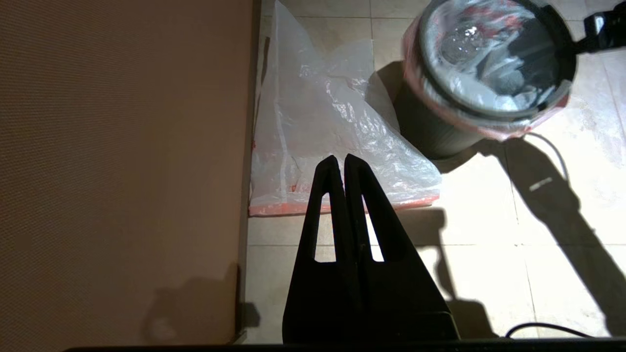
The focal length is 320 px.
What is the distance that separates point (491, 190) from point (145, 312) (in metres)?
0.726

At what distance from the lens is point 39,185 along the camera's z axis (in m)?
0.185

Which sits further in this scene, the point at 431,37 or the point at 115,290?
the point at 431,37

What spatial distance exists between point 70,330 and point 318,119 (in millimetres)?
531

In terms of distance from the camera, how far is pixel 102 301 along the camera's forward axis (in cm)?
23.8

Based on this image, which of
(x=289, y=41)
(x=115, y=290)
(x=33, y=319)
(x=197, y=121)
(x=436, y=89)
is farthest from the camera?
(x=289, y=41)

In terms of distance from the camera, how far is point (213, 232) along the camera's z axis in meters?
0.472

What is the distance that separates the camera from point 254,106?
0.762m

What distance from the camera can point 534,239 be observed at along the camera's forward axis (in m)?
0.712

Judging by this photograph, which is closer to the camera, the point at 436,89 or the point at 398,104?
the point at 436,89

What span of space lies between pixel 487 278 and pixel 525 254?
0.344 ft

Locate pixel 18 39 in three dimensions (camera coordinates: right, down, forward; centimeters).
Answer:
(-15.5, -7.4, 17.4)

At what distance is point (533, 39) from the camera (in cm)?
54.7

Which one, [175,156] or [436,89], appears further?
[436,89]

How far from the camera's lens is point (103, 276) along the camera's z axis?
23.8 centimetres

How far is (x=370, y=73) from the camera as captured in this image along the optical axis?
78.4cm

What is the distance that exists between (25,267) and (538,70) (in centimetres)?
67.9

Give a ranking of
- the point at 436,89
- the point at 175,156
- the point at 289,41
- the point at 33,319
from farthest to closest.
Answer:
the point at 289,41 → the point at 436,89 → the point at 175,156 → the point at 33,319

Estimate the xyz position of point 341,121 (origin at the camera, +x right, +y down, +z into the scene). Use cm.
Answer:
(6.0, -11.7, 65.3)

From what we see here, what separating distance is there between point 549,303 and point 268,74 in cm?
76.7

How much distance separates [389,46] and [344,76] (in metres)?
0.244

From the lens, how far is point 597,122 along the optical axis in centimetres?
78.1

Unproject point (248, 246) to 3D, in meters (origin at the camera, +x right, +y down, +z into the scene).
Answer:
(-0.135, 0.143, 0.694)
